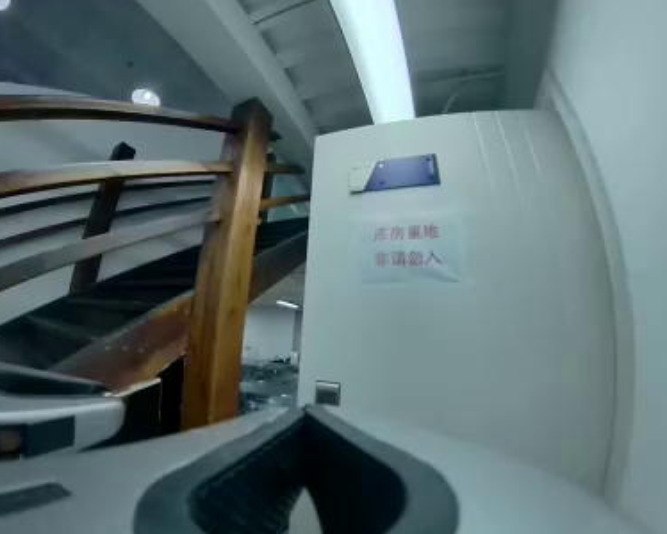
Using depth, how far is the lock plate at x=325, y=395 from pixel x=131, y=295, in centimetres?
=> 101.7 centimetres or so.
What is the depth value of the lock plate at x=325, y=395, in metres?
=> 0.692 metres from the camera.
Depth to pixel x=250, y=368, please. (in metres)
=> Estimated at 1.340 metres.
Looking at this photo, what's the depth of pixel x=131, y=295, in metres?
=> About 1.058 metres.
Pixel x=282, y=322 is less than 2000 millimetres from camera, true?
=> no
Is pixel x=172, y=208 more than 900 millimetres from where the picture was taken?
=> yes
